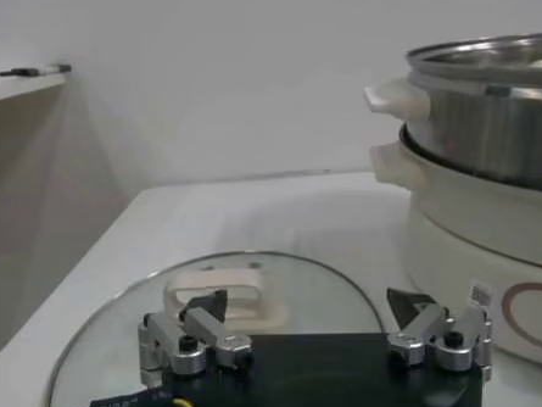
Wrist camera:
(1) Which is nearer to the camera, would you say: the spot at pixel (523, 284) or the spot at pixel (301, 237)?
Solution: the spot at pixel (523, 284)
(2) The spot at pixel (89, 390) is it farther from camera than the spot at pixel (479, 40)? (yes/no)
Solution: no
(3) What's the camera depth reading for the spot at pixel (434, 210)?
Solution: about 12.8 inches
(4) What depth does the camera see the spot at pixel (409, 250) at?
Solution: about 15.6 inches
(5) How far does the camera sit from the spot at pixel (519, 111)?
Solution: about 9.2 inches
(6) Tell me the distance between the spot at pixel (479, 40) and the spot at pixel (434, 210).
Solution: about 8.9 inches
